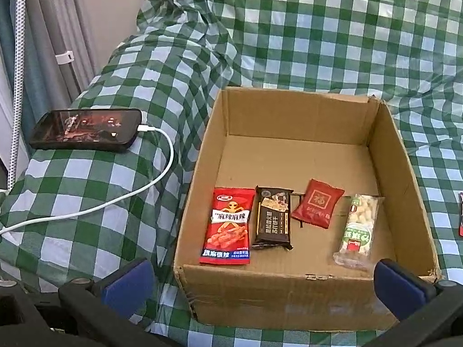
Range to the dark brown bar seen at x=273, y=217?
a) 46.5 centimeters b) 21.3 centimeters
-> a) 46.5 centimeters
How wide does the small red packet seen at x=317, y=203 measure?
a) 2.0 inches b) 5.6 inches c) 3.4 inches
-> a) 2.0 inches
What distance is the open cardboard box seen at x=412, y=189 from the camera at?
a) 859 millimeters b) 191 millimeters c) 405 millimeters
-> c) 405 millimeters
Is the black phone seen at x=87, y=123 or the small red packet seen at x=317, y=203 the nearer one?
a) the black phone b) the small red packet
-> a) the black phone
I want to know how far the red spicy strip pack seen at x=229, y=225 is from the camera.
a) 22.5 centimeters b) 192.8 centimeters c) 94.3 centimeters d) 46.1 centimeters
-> d) 46.1 centimeters
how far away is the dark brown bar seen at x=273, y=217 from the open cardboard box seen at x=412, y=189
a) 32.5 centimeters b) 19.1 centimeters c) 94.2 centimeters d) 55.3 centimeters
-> b) 19.1 centimeters
